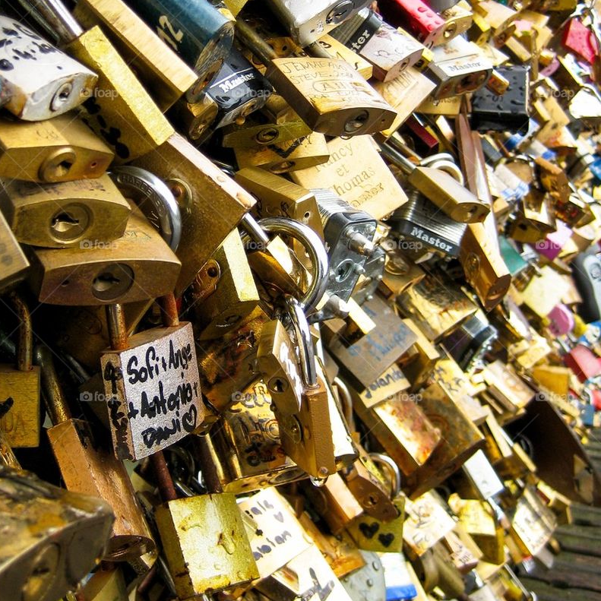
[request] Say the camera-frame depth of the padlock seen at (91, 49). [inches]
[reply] Its depth is about 11.2 in.
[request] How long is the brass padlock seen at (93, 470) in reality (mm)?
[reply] About 63 mm.
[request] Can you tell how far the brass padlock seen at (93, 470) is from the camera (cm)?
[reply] It's about 29.9 cm away.
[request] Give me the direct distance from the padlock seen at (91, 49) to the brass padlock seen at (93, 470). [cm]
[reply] 11.4 cm
